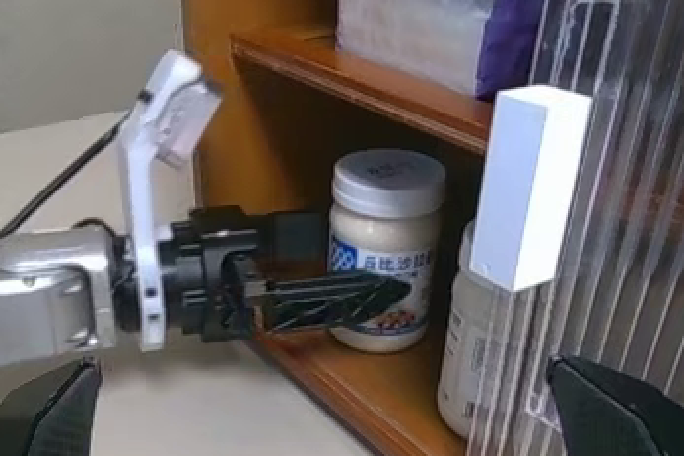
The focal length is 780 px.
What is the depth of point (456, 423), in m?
0.30
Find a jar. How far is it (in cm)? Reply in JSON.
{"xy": [387, 190], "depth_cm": 31.8}
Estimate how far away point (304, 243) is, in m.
0.35
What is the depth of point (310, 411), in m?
0.36
